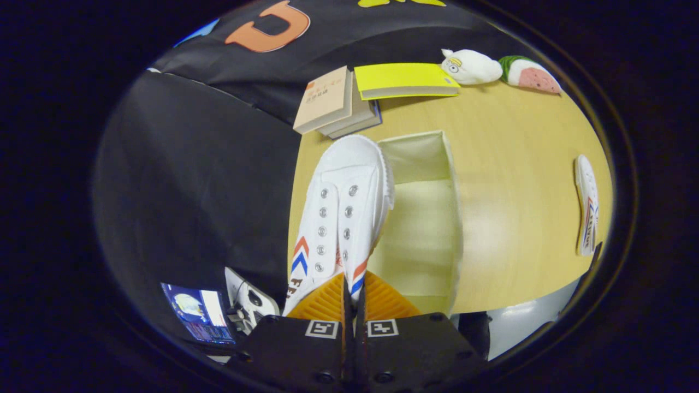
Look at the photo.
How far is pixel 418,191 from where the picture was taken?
~32.6 centimeters.
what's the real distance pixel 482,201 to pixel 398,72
~39.2 centimeters.
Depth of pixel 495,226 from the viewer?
~23.2 centimeters.
